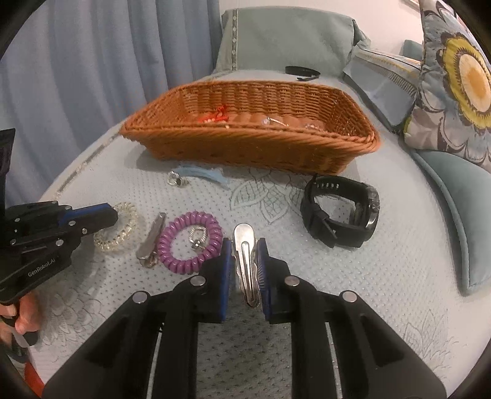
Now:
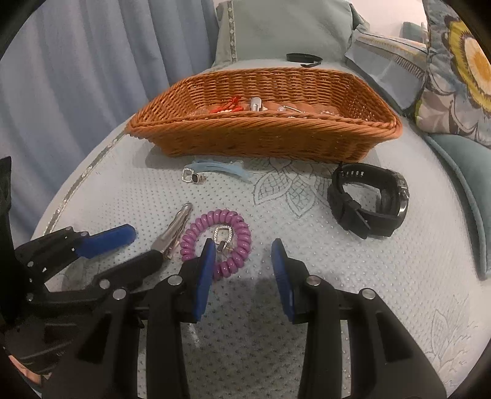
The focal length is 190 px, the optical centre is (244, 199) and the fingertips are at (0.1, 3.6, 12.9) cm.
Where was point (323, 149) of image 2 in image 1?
[301, 161]
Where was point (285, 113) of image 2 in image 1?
[264, 125]
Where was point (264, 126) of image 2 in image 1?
[243, 137]
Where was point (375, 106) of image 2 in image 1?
[357, 121]
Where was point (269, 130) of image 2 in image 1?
[249, 141]
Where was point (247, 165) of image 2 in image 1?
[228, 173]
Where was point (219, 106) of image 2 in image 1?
[210, 114]
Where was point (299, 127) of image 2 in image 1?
[276, 139]
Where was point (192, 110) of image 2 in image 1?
[184, 117]
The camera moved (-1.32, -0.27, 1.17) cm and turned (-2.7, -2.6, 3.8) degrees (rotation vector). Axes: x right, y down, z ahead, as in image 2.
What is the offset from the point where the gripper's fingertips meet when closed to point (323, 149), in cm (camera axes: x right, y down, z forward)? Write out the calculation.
Same point in image 1: (301, 161)
Lens distortion: too large to triangulate
Depth by eye ≈ 16.0 cm
Right of the camera ≈ 7.3 cm
Down from the camera ≈ -4.6 cm
Offset = (right, down, depth) - fingertips = (7.3, -4.6, 16.0) - (0.1, 3.6, 12.9) = (7.2, -8.2, 3.1) cm
Is that point where the fingertips would close? no
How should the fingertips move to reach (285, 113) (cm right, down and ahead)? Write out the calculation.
Same point in image 1: (264, 125)
Lens distortion: too large to triangulate
Depth by eye ≈ 13.3 cm
Right of the camera ≈ 3.1 cm
Down from the camera ≈ -6.6 cm
Offset = (right, down, depth) - fingertips = (3.1, -6.6, 13.3) - (0.1, 3.6, 12.9) = (3.0, -10.2, 0.4) cm
Is that point where the fingertips would close? no
